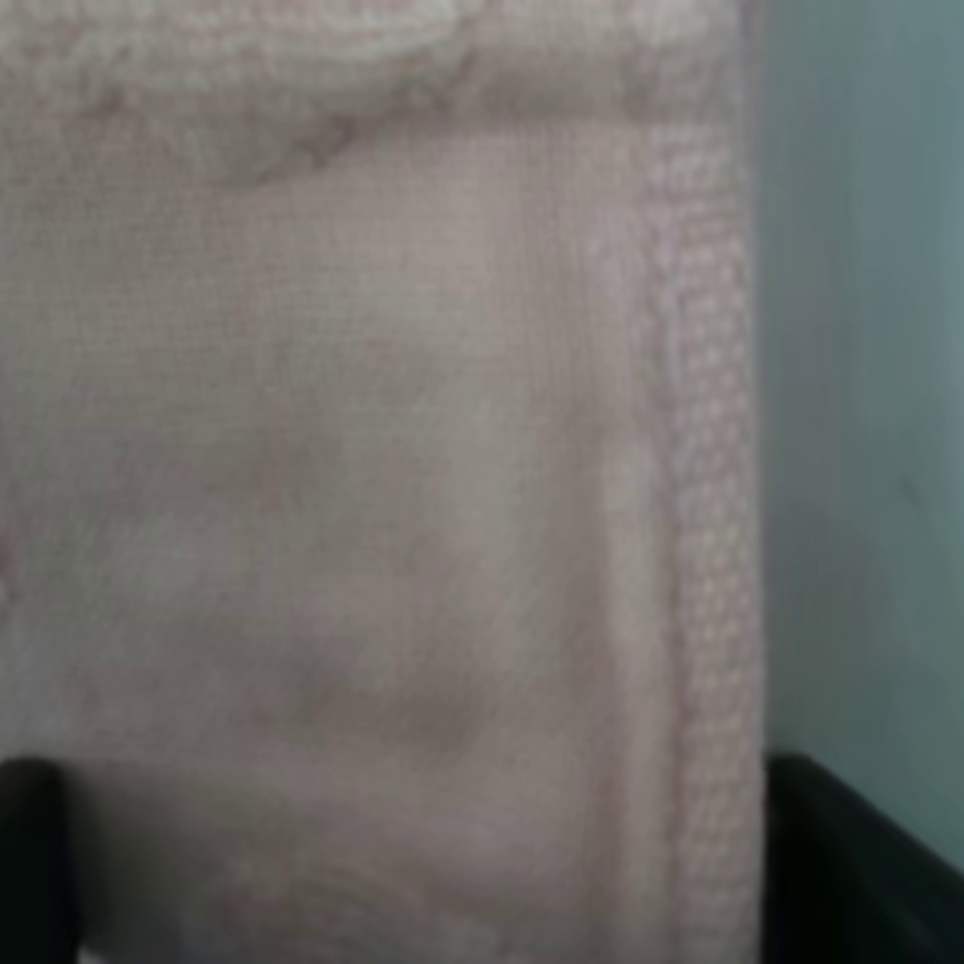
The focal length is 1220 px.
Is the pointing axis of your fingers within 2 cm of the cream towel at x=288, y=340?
no

